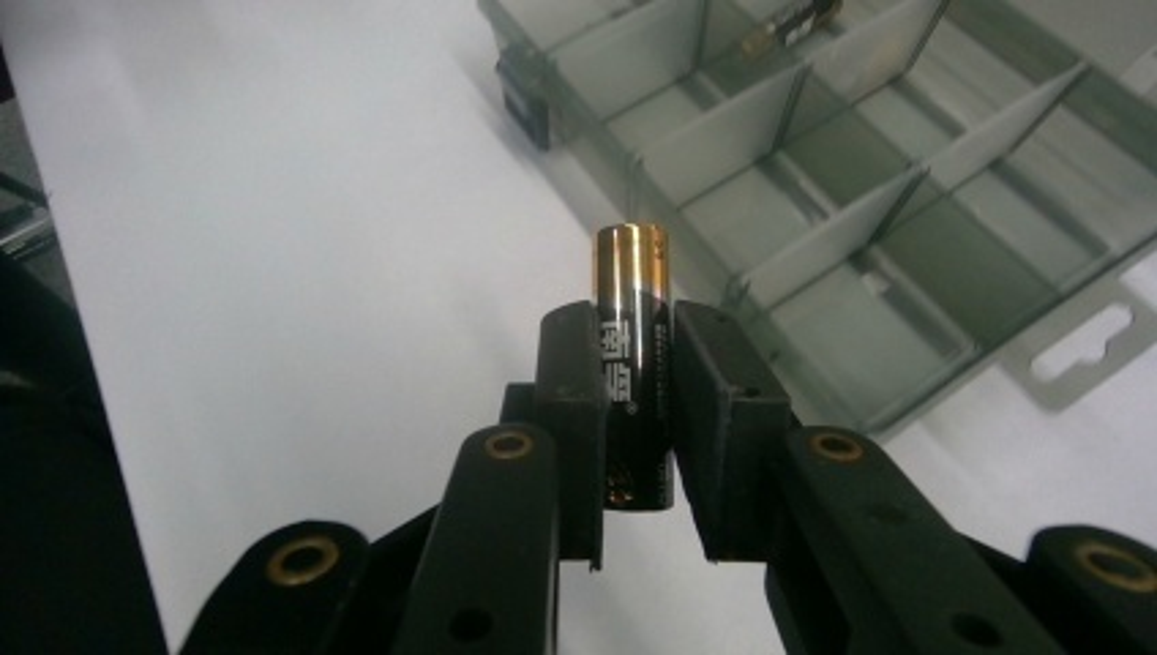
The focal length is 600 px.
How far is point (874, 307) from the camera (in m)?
0.190
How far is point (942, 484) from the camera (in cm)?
16.9
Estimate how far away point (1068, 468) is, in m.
0.169
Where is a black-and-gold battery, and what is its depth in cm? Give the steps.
Pixel: (631, 285)
Endpoints: (631, 224), (636, 508)
Apparent size = sqrt((636 - 631)**2 + (508 - 224)**2) = 284 px
Actual size ~ 4.8 cm
Distance from the camera = focal length * actual size / apparent size = 600 * 4.8 / 284 = 10.1 cm
